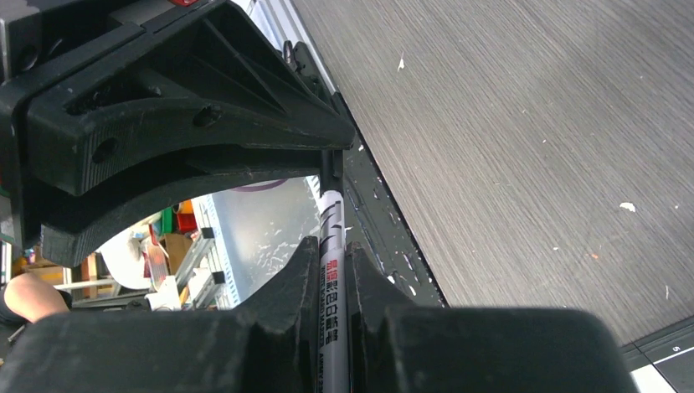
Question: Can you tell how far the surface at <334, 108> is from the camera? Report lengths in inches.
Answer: 20.8 inches

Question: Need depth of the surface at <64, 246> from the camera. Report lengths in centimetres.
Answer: 10.4 centimetres

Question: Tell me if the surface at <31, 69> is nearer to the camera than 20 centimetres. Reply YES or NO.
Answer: YES

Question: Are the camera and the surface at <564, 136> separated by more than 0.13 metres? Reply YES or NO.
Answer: YES

